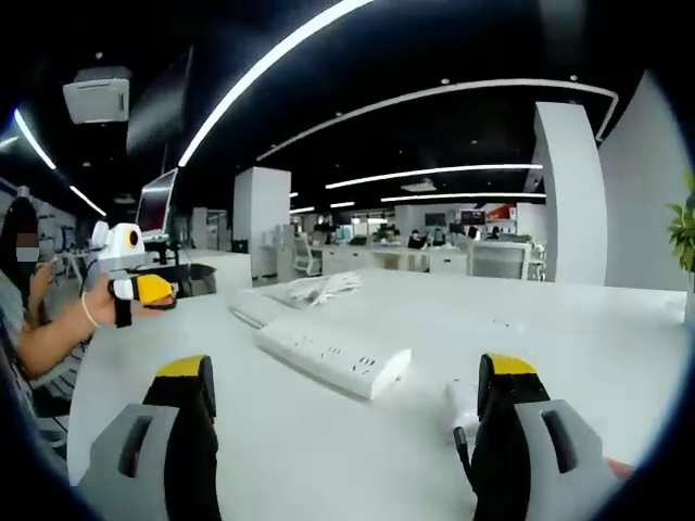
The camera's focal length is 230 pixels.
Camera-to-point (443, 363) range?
I'd estimate 0.3m.
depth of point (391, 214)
It's about 5.1m away.
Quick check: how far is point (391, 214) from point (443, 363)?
About 5.1m.
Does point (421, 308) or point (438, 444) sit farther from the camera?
Point (421, 308) is further away.
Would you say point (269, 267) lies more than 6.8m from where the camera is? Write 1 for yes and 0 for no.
0
